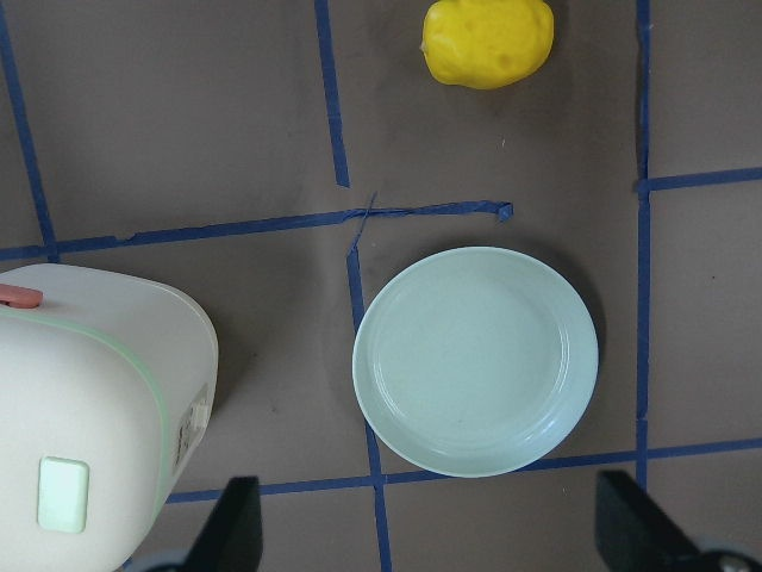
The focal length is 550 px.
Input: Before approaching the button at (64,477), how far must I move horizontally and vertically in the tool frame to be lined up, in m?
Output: 0.183 left, 0.056 down
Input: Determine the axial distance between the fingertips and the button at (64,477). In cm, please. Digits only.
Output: 12.9
